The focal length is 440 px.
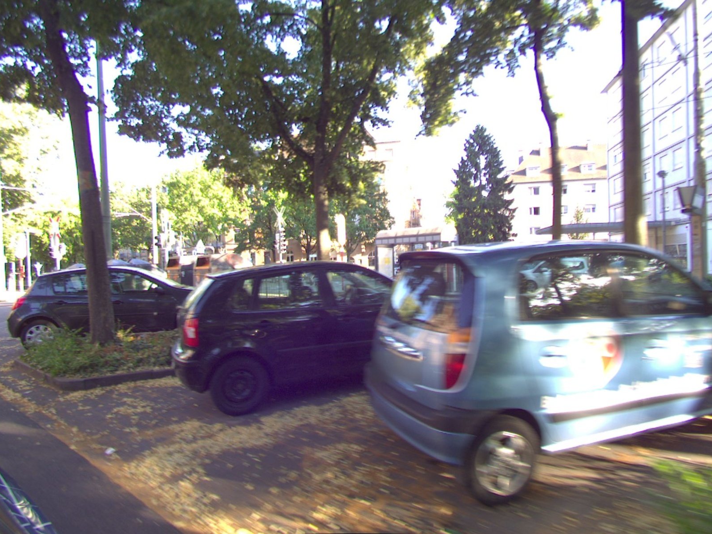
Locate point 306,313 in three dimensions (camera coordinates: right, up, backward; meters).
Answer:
(-0.52, -0.47, -4.62)

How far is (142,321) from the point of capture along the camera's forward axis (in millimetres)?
8508

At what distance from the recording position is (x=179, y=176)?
42241 millimetres

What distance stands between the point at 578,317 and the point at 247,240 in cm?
5858

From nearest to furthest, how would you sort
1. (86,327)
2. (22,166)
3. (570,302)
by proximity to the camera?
(570,302) < (86,327) < (22,166)

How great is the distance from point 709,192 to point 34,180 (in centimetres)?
4589

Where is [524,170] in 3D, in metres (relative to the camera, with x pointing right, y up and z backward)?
(24.48, 13.61, -64.39)

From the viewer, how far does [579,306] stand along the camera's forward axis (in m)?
3.01

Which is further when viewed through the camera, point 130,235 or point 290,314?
point 130,235

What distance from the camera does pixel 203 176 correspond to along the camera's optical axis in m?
43.0

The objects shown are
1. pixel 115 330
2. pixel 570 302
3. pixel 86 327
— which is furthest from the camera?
pixel 86 327

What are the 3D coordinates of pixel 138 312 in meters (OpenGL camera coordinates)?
(-4.12, -0.83, -8.43)

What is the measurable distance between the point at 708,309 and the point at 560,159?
15.2 feet

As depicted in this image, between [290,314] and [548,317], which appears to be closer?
[548,317]

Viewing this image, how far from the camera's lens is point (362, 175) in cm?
1117

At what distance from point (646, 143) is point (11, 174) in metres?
36.0

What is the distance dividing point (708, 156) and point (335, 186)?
100.0ft

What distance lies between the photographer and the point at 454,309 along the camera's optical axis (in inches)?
121

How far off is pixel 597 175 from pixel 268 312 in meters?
67.4

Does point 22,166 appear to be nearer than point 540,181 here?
Yes

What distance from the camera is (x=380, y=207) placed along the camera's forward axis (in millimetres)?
54325

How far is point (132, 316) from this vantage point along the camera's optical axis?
839 centimetres

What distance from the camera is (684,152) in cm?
3212
